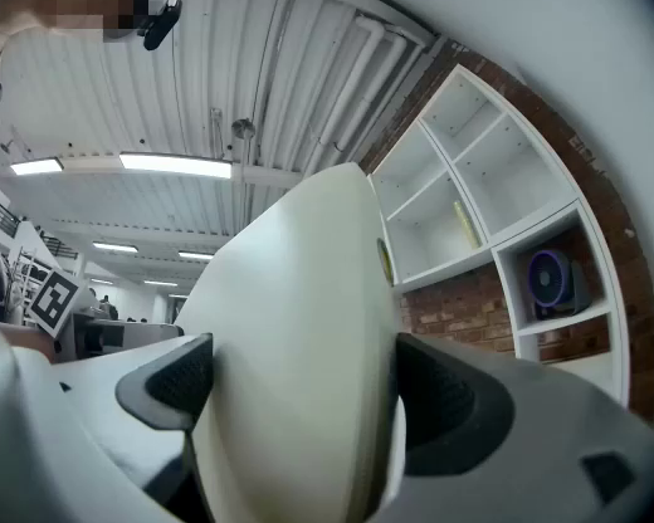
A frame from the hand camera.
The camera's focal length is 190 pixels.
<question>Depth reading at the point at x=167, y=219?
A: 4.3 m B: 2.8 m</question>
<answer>B</answer>
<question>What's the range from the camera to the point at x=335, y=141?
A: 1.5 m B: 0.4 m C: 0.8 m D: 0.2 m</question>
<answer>A</answer>
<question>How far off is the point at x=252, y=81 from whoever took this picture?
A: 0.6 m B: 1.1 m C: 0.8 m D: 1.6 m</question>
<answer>B</answer>
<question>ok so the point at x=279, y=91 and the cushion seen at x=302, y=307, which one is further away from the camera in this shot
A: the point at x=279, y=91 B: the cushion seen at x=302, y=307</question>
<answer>A</answer>
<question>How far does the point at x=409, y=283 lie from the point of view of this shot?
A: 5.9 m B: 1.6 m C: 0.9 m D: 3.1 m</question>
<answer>C</answer>
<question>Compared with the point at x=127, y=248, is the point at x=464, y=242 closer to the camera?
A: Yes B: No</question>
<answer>A</answer>
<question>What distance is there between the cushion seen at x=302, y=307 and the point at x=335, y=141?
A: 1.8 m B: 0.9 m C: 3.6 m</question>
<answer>A</answer>
